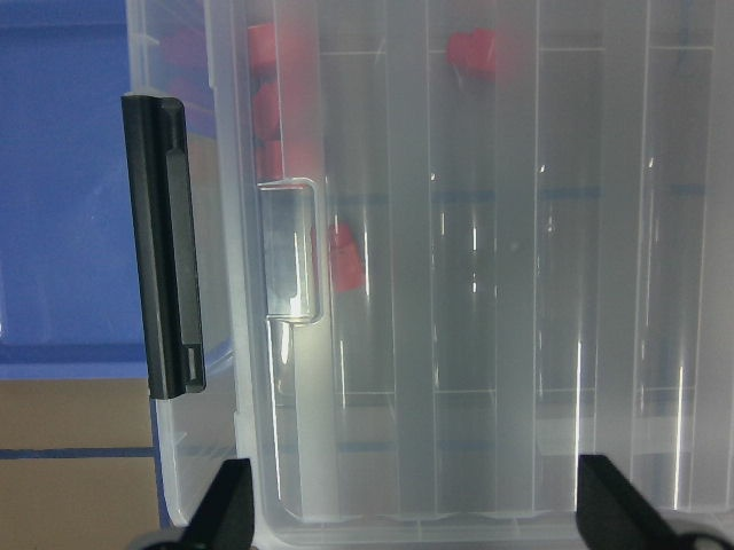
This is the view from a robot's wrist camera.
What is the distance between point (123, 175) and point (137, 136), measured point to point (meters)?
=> 0.198 m
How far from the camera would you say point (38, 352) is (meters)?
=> 0.486 m
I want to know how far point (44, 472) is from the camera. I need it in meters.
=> 0.513 m
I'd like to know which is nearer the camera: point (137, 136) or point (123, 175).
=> point (137, 136)
